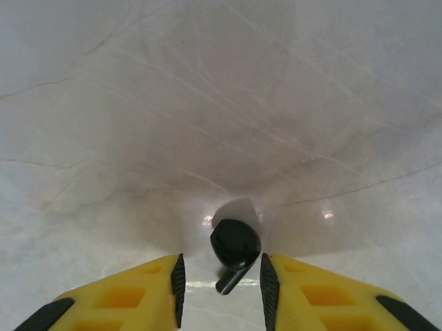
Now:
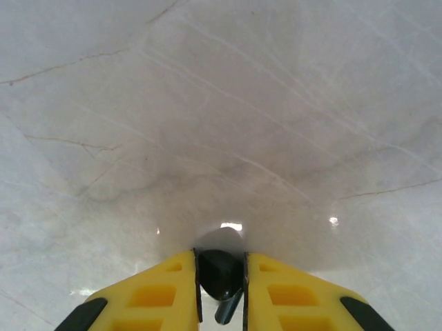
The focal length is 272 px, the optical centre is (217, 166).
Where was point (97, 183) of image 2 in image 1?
[58, 198]
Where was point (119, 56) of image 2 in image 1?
[65, 84]
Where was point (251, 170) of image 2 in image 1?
[198, 183]
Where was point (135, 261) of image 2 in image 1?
[101, 267]
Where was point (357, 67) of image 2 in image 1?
[284, 87]
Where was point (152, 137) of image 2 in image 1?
[104, 156]
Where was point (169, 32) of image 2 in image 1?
[108, 61]
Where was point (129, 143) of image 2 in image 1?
[83, 161]
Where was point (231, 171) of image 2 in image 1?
[179, 184]
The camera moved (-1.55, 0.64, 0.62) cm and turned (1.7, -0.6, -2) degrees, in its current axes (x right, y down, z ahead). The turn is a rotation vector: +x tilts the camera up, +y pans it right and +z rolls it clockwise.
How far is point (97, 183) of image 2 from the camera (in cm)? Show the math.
In image 1: (58, 198)
Lens distortion: small
Without the rotation = (58, 198) rotated by (-1.7, 0.6, 2) degrees = (60, 200)
Parallax in x = 60 − 97 = -37 px
Pixels from centre = 60 − 217 = -157 px
Depth = (focal length × move right − pixels from centre × move ahead) / parallax = (272 × (-1.55) − (-157) × 0.62) / (-37) = (-421.6 − (-97.34)) / (-37) = -324.26 / (-37) = 8.8 cm
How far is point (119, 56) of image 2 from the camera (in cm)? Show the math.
In image 1: (65, 84)
Lens distortion: small
Without the rotation = (65, 84) rotated by (-1.7, 0.6, 2) degrees = (73, 88)
Parallax in x = 73 − 119 = -46 px
Pixels from centre = 73 − 217 = -144 px
Depth = (focal length × move right − pixels from centre × move ahead) / parallax = (272 × (-1.55) − (-144) × 0.62) / (-46) = (-421.6 − (-89.28)) / (-46) = -332.32 / (-46) = 7.2 cm
